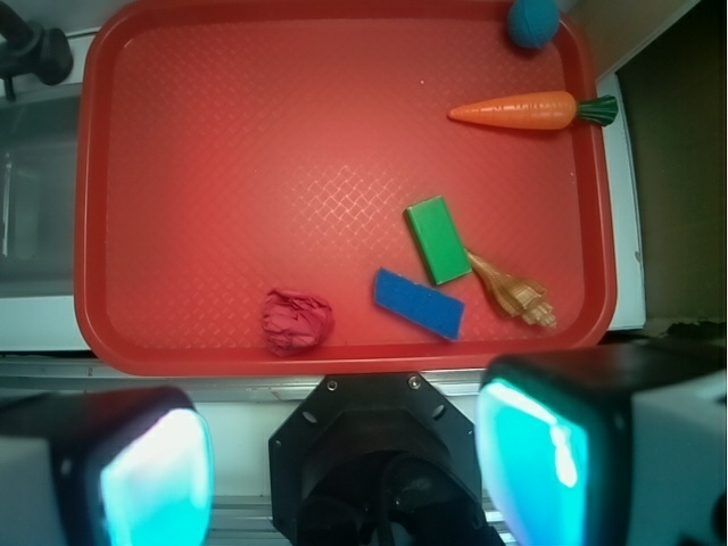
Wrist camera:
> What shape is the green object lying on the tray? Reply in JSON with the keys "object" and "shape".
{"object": "green block", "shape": "rectangular"}
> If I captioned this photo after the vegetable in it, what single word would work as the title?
Carrot
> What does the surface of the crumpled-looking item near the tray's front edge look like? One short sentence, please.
It is wrinkled and creased all over, like a scrunched-up ball.
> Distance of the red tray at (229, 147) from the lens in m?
0.298
